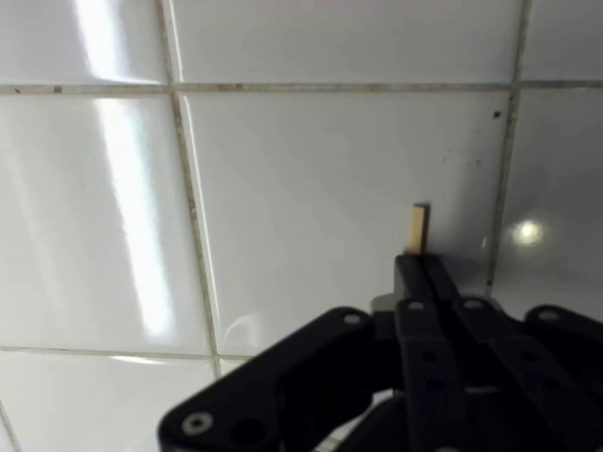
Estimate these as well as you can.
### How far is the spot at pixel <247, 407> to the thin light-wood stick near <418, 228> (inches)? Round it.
4 in

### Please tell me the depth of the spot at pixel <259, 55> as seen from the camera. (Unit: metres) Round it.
0.15 m

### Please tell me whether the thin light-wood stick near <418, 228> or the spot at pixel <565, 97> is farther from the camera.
the thin light-wood stick near <418, 228>

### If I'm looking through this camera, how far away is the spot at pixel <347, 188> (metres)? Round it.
0.16 m

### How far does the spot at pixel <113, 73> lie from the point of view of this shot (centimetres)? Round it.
16 cm

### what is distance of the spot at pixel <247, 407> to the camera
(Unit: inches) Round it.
4 in

